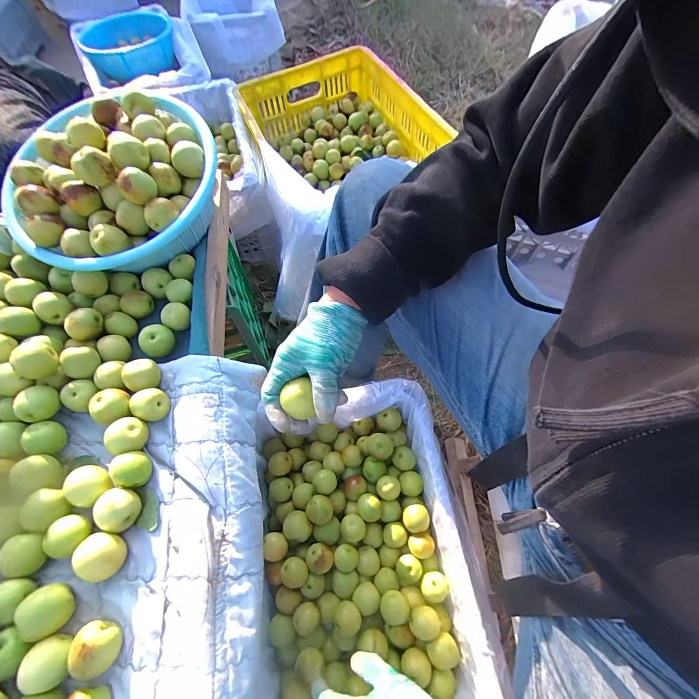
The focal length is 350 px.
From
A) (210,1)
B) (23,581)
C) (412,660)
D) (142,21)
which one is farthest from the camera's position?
(210,1)

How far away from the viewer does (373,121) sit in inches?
36.49

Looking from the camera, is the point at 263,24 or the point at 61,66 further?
the point at 61,66

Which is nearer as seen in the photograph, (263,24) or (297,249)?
(297,249)

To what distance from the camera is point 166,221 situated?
0.416 meters

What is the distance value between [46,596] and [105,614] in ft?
0.167

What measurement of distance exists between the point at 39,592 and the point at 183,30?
140.7 centimetres

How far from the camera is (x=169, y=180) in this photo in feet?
1.441

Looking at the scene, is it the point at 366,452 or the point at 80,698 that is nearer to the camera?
the point at 80,698

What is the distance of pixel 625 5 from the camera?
0.124m

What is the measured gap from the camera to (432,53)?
1.348m

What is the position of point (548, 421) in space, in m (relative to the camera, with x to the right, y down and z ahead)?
(0.086, 0.031, 0.150)

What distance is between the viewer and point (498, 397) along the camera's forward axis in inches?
14.34

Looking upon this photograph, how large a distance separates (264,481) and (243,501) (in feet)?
0.675

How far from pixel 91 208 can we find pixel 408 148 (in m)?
0.725

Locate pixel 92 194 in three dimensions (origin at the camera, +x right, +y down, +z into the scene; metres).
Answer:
(-0.305, -0.184, 0.416)

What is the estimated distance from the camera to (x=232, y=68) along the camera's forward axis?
3.975ft

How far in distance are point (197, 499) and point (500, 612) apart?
515mm

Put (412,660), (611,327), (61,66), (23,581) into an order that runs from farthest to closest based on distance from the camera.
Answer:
(61,66), (412,660), (23,581), (611,327)

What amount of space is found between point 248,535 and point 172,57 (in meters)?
1.365

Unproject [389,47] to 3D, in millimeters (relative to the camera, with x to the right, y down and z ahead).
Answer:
(152, -1162, 1375)

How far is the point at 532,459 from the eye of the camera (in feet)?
0.683

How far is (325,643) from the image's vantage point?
46.4 centimetres
